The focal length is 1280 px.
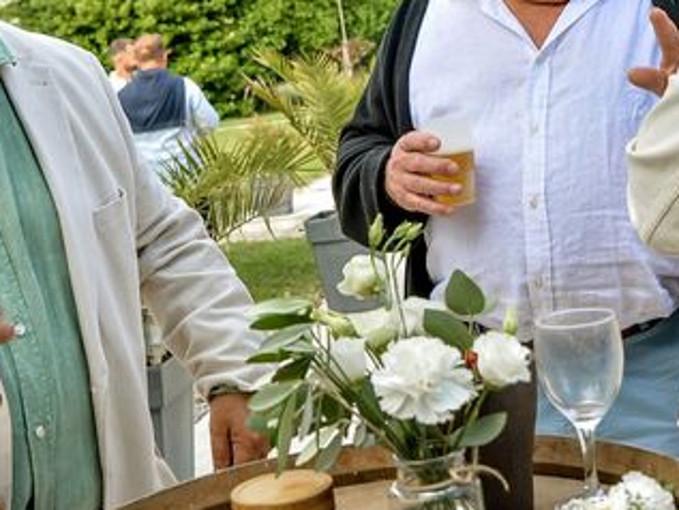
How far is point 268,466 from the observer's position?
69.7 inches

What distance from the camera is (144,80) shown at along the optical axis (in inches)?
354

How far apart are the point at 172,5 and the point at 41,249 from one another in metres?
28.8

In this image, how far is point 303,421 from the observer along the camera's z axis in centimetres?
147

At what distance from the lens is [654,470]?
159cm

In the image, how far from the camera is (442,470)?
138 cm

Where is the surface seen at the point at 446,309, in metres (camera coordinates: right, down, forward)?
(0.13, 0.06, 1.51)

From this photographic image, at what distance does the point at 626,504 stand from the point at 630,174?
1.86 ft

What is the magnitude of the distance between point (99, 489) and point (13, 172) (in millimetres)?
517

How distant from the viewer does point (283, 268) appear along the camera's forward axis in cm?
1045

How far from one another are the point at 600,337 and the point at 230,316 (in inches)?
37.9

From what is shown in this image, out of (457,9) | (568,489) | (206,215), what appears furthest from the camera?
(206,215)

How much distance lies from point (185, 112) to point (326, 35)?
2301cm

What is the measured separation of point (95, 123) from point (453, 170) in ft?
2.14

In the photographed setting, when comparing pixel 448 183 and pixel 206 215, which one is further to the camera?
pixel 206 215

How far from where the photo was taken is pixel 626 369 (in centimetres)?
236

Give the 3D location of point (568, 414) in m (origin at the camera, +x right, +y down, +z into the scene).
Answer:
(0.27, 0.19, 1.53)

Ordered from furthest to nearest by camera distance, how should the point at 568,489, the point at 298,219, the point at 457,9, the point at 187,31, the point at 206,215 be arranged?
the point at 187,31
the point at 298,219
the point at 206,215
the point at 457,9
the point at 568,489

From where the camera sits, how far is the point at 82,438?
2007 millimetres

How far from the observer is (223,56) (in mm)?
30634

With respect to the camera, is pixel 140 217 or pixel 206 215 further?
pixel 206 215

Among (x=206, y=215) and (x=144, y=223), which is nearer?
(x=144, y=223)

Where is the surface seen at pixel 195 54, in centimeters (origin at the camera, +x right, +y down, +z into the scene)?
(-341, -477, 3050)
